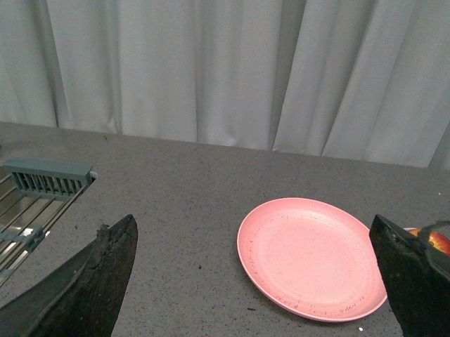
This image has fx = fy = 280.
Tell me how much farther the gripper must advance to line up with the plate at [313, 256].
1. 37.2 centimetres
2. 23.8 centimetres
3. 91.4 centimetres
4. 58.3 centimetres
2. 23.8 centimetres
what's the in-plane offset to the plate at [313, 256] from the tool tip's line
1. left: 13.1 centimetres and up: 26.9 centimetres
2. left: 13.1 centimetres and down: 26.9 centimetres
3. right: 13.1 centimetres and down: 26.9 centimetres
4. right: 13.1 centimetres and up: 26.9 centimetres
3. right: 13.1 centimetres and down: 26.9 centimetres
